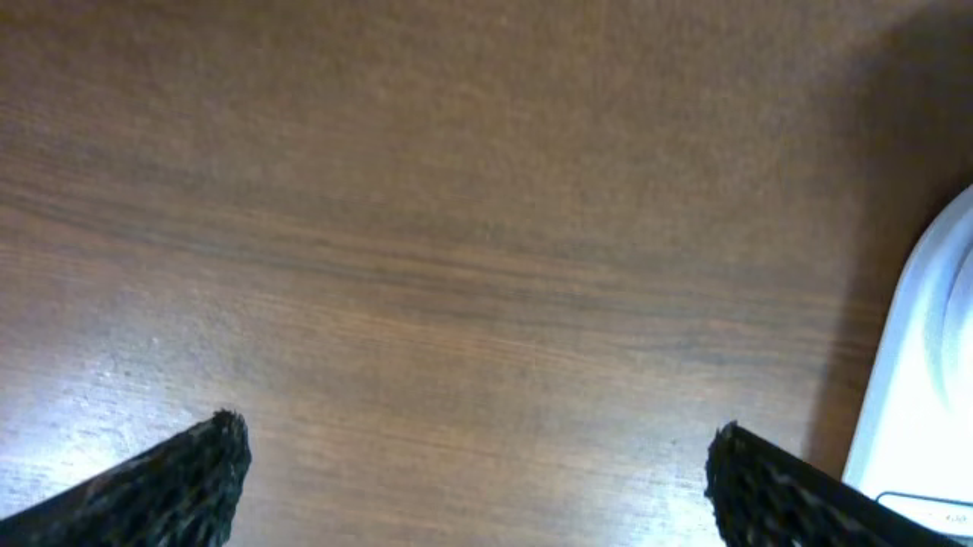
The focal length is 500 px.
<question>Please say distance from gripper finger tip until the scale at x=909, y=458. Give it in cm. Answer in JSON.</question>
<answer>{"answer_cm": 22.5}</answer>
